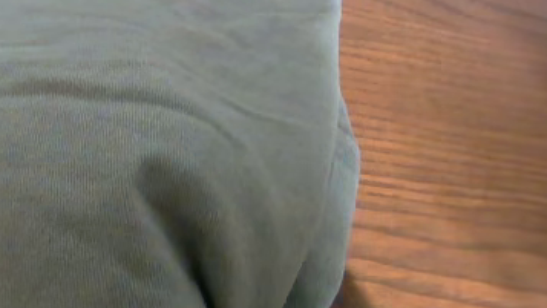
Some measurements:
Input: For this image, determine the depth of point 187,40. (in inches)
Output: 9.6 in.
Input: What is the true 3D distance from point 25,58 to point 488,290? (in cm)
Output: Estimated: 30.2 cm.
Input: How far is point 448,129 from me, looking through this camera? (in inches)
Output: It's 13.0 in away.
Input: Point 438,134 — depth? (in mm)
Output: Maybe 328 mm.
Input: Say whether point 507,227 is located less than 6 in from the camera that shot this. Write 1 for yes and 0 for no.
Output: 0
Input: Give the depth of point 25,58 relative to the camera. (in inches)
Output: 8.3 in, roughly.
